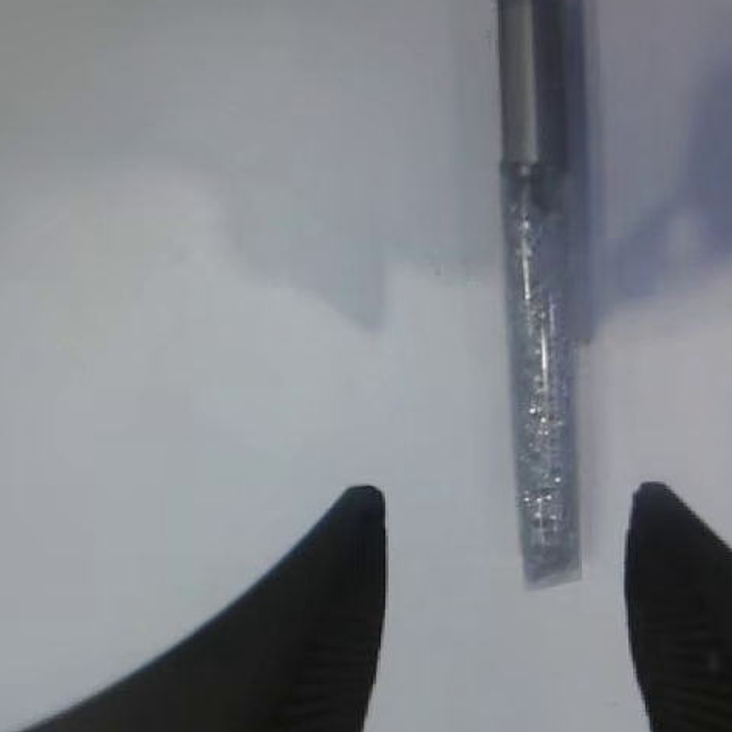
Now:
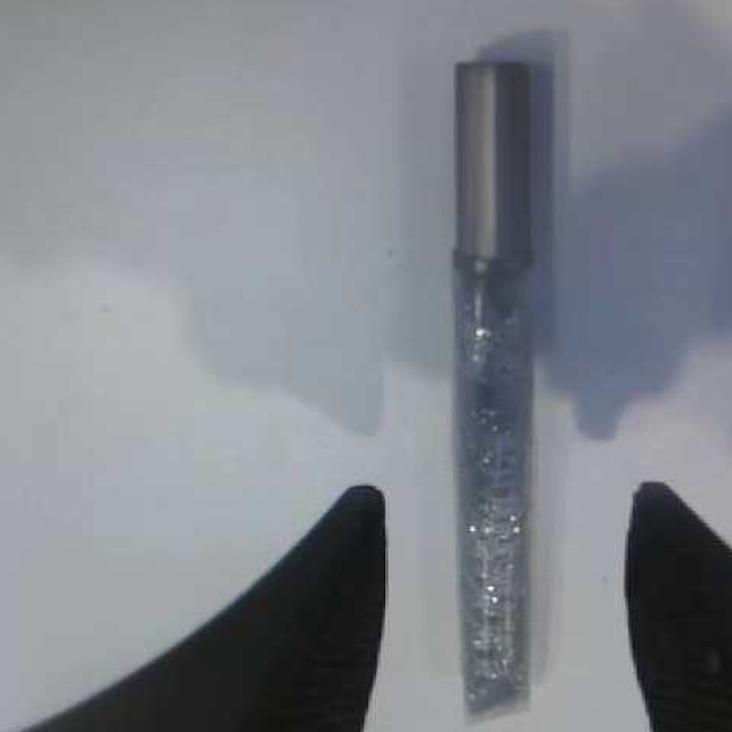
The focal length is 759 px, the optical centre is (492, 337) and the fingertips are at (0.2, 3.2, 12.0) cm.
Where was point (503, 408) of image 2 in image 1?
[548, 296]
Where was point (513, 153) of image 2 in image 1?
[549, 71]
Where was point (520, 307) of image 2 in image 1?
[559, 205]
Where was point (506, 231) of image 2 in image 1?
[546, 139]
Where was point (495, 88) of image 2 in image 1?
[533, 16]
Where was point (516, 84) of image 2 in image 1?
[549, 11]
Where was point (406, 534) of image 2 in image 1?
[467, 417]
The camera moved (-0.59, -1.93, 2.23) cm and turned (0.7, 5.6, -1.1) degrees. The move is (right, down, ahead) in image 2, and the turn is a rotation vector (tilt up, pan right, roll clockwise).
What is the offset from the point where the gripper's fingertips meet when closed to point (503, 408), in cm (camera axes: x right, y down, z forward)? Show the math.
Match in image 1: (548, 296)
Lens distortion: small
With the camera's turn undone = (548, 296) rotated by (-0.7, -5.6, 1.1) degrees = (474, 306)
Parallax in y = 306 - 408 = -102 px
Pixels from centre = 306 - 337 = -31 px
Depth = (focal length * move down - pixels from centre * move ahead) / parallax = (759 * (-1.93) - (-31) * 2.23) / (-102) = (-1464.87 - (-69.13)) / (-102) = -1395.74 / (-102) = 13.7 cm
Right of the camera = (x - centre x) * depth / focal length = (503 - 492) * 13.7 / 759 = 0.2 cm
Down from the camera = (y - centre y) * depth / focal length = (408 - 337) * 13.7 / 759 = 1.3 cm
Offset = (right, down, depth) - fingertips = (0.2, 1.3, 13.7) - (0.2, 3.2, 12.0) = (0.0, -1.9, 1.7) cm
If I closed now, would that point be between the fingertips? no
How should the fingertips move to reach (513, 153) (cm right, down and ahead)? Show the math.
Match in image 1: (549, 71)
Lens distortion: small
With the camera's turn undone = (549, 71) rotated by (-0.7, -5.6, 1.1) degrees = (480, 83)
Parallax in y = 83 - 153 = -70 px
Pixels from centre = 83 - 337 = -254 px
Depth = (focal length * move down - pixels from centre * move ahead) / parallax = (759 * (-1.93) - (-254) * 2.23) / (-70) = (-1464.87 - (-566.42)) / (-70) = -898.45 / (-70) = 12.8 cm
Right of the camera = (x - centre x) * depth / focal length = (513 - 492) * 12.8 / 759 = 0.4 cm
Down from the camera = (y - centre y) * depth / focal length = (153 - 337) * 12.8 / 759 = -3.1 cm
Offset = (right, down, depth) - fingertips = (0.4, -3.1, 12.8) - (0.2, 3.2, 12.0) = (0.2, -6.3, 0.8) cm
If I closed now, would that point be between the fingertips? no
